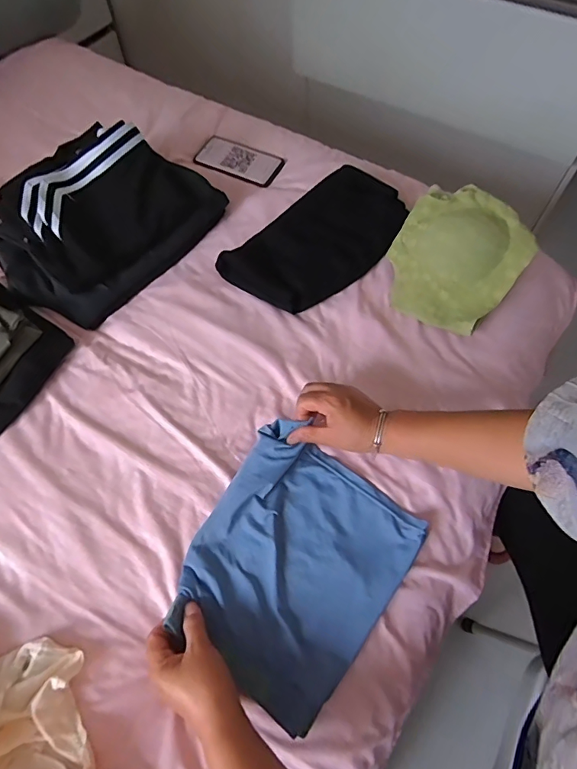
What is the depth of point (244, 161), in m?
0.844
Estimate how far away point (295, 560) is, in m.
0.483
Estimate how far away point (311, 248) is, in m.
0.681
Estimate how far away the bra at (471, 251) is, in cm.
67.0
